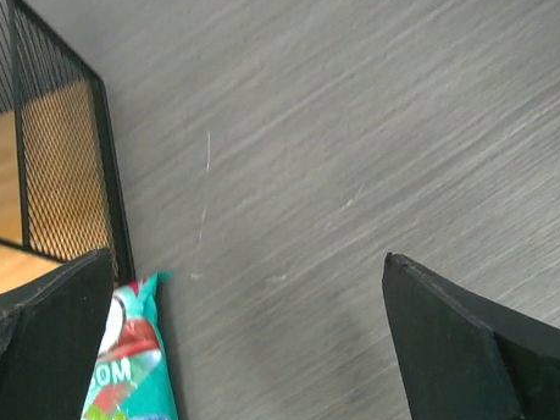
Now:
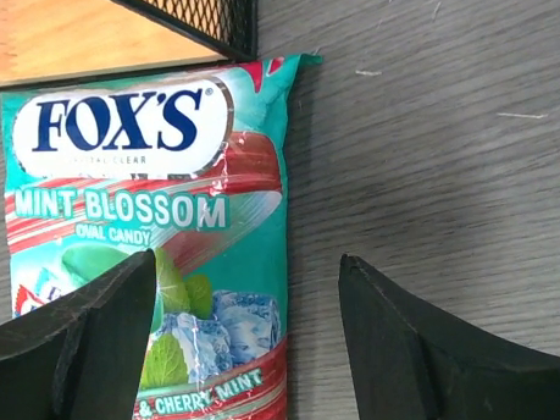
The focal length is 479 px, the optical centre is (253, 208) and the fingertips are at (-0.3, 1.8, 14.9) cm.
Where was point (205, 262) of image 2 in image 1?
[121, 403]
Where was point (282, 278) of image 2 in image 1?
[171, 404]
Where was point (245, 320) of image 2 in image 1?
out of view
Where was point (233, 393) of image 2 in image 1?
out of view
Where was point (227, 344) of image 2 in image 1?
out of view
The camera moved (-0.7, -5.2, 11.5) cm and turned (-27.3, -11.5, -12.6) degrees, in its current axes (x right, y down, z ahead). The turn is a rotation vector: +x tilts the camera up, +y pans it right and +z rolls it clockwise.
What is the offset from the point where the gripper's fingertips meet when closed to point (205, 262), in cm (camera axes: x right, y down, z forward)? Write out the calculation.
In image 1: (121, 403)
Lens distortion: small
Without the rotation = (121, 403) rotated by (27.3, 11.5, 12.6) degrees = (215, 144)
Parallax in y = 144 − 262 = -118 px
Pixels from centre = 144 − 208 = -64 px
Depth = (focal length × move down − pixels from centre × move ahead) / parallax = (479 × (-5.2) − (-64) × 11.5) / (-118) = (-2490.8 − (-736)) / (-118) = -1754.8 / (-118) = 14.9 cm
Right of the camera = (x − centre x) × depth / focal length = (205 − 253) × 14.9 / 479 = -1.5 cm
Down from the camera = (y − centre y) × depth / focal length = (262 − 208) × 14.9 / 479 = 1.7 cm
Offset = (right, down, depth) − fingertips = (-1.5, 1.7, 14.9) − (-0.3, 1.8, 14.9) = (-1.2, -0.1, 0.0) cm
Between the fingers? yes
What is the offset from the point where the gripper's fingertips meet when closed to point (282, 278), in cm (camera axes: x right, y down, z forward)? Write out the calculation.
In image 1: (171, 404)
Lens distortion: small
Without the rotation = (171, 404) rotated by (27.3, 11.5, 12.6) degrees = (258, 155)
Parallax in y = 155 − 278 = -123 px
Pixels from centre = 155 − 208 = -53 px
Depth = (focal length × move down − pixels from centre × move ahead) / parallax = (479 × (-5.2) − (-53) × 11.5) / (-123) = (-2490.8 − (-609.5)) / (-123) = -1881.3 / (-123) = 15.3 cm
Right of the camera = (x − centre x) × depth / focal length = (282 − 253) × 15.3 / 479 = 0.9 cm
Down from the camera = (y − centre y) × depth / focal length = (278 − 208) × 15.3 / 479 = 2.2 cm
Offset = (right, down, depth) − fingertips = (0.9, 2.2, 15.3) − (-0.3, 1.8, 14.9) = (1.2, 0.4, 0.4) cm
Between the fingers? yes
